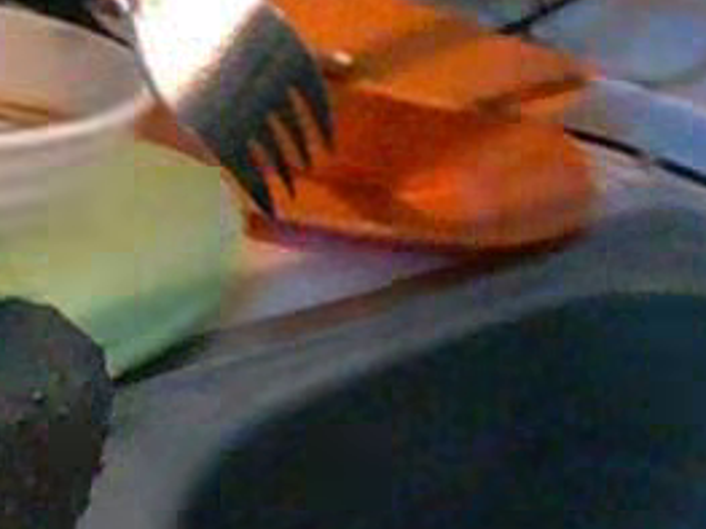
Query: Compare the depth of pixel <259, 76> and pixel <366, 240>; which is closer to the camera?
Result: Pixel <259, 76>
Query: Compare the depth of pixel <170, 240> and pixel <645, 146>; which is closer to the camera?
Result: Pixel <170, 240>
Query: Compare the depth of pixel <487, 183> and pixel <449, 328>; which is closer to the camera?
Result: Pixel <449, 328>
Query: How much distance lies between pixel <366, 240> and pixel <170, 240>, point to point? Roughly is fine.
Result: 86mm
